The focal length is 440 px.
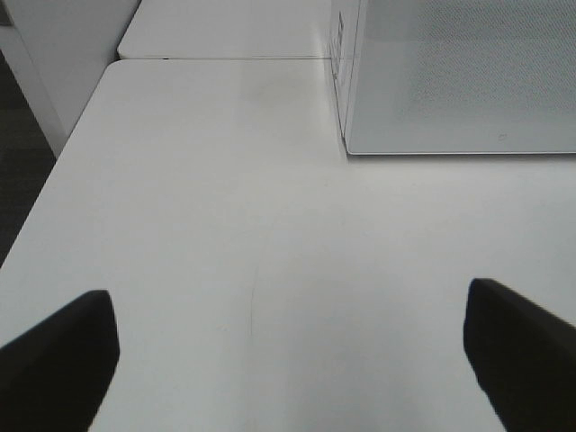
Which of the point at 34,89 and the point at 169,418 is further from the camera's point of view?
the point at 34,89

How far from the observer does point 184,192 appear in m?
0.497

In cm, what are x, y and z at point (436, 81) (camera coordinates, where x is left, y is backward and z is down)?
(-15.0, -44.9, -11.6)

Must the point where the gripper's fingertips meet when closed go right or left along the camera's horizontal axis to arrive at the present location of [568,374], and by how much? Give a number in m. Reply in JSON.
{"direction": "right", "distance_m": 0.051}

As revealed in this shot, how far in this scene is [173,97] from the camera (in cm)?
62.0

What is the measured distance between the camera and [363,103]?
46.9 cm

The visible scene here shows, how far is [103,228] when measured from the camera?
1.519ft

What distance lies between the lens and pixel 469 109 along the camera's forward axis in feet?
1.555

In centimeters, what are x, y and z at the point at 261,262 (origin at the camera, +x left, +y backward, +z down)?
(2.4, -43.2, 6.4)

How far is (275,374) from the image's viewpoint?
35.8 centimetres

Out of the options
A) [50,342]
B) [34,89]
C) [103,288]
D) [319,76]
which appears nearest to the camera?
[50,342]

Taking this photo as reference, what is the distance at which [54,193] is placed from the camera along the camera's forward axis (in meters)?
0.498

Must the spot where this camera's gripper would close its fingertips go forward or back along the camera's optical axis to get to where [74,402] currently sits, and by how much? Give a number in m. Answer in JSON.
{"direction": "back", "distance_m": 0.022}

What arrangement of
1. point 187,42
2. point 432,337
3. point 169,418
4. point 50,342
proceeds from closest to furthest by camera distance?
point 50,342 < point 169,418 < point 432,337 < point 187,42

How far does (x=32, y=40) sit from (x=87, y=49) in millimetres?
129

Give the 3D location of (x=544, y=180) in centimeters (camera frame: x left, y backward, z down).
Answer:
(-29.0, -50.3, -1.8)

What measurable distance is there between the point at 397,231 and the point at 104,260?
0.292 meters

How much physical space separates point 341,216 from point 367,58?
16.0cm

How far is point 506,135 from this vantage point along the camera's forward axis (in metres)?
0.500

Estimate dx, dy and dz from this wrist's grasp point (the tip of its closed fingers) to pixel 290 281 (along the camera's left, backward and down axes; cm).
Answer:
(-0.4, -29.6, 4.8)

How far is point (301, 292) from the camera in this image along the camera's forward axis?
40.9cm

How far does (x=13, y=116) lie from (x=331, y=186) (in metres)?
1.728

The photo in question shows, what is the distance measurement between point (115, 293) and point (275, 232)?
161mm

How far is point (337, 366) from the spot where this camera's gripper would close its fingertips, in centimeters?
26.6

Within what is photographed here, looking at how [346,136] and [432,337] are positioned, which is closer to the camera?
[432,337]

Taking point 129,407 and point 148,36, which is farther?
point 148,36
